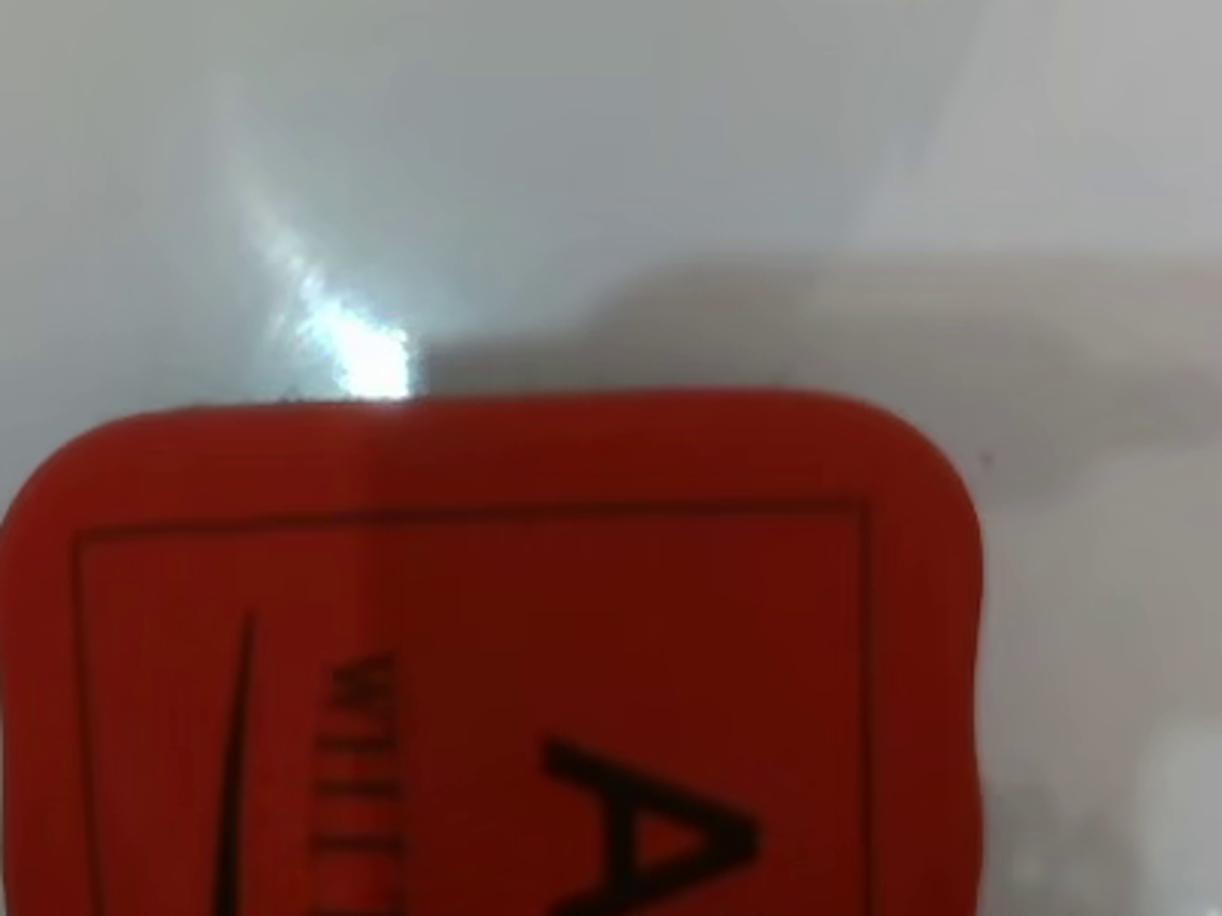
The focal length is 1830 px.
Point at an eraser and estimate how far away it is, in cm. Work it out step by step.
Position in the image: (491, 908)
Endpoints: (10, 908), (972, 908)
Size in the image = 972 - 10 = 962 px
True size ~ 5.1 cm
Depth = focal length * true size / size in the image = 1830 * 5.1 / 962 = 9.7 cm
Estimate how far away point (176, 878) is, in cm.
9.7
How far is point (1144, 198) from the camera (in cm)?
11.4
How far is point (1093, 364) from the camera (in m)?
0.116
